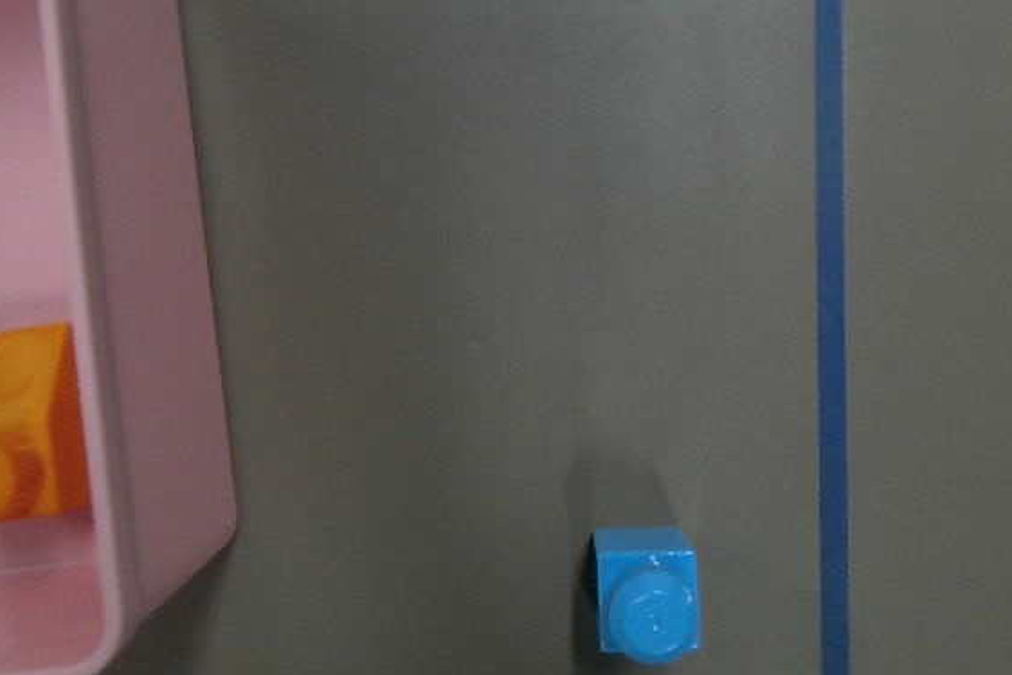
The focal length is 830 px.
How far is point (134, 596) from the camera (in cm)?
21.1
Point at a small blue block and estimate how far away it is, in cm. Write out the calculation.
Location: (649, 564)
Edges: (598, 597), (697, 592)
Size in pixels = sqrt((697 - 598)^2 + (597 - 592)^2) = 99 px
True size: about 3.0 cm
Depth = focal length * true size / size in pixels = 830 * 3.0 / 99 = 25.2 cm
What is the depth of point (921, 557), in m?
0.296
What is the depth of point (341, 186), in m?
0.308
